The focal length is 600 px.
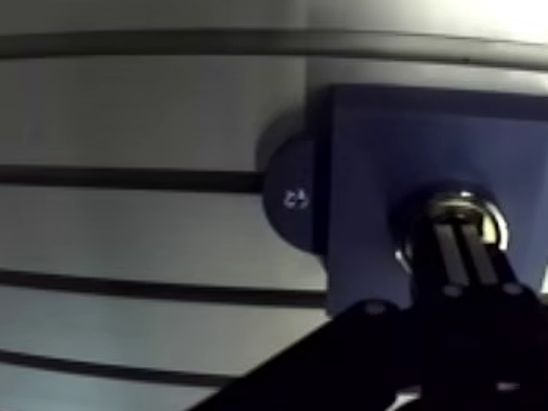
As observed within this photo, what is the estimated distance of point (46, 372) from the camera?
0.890ft

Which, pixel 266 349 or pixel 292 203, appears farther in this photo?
pixel 266 349

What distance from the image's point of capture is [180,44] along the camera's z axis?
193 millimetres

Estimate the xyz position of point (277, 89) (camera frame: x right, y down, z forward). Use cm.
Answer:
(0.1, -3.7, 19.1)

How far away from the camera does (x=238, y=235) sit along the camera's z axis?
220 millimetres

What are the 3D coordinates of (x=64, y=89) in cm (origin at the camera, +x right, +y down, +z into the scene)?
(-7.4, -3.9, 19.8)

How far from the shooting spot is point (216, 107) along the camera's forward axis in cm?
19.6

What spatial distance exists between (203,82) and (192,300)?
0.092 meters

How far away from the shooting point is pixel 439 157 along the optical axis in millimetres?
170

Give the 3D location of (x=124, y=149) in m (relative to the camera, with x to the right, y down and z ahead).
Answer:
(-0.053, -0.019, 0.207)

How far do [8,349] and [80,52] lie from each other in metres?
0.153

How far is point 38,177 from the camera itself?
0.728 feet

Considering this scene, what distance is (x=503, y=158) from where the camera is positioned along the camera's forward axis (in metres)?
0.168

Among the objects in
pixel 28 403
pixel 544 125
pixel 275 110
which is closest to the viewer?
pixel 544 125

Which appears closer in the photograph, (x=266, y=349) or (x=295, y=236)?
(x=295, y=236)

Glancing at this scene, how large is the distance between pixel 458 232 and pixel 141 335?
0.147m

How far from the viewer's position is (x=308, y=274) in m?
0.225

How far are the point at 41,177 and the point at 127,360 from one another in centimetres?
9.1

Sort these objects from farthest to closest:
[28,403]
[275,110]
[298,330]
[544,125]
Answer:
[28,403] → [298,330] → [275,110] → [544,125]

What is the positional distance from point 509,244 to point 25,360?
0.229m

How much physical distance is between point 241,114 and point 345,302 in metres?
0.071

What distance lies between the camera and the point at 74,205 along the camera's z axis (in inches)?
8.72

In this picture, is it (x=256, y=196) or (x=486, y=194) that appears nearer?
(x=486, y=194)
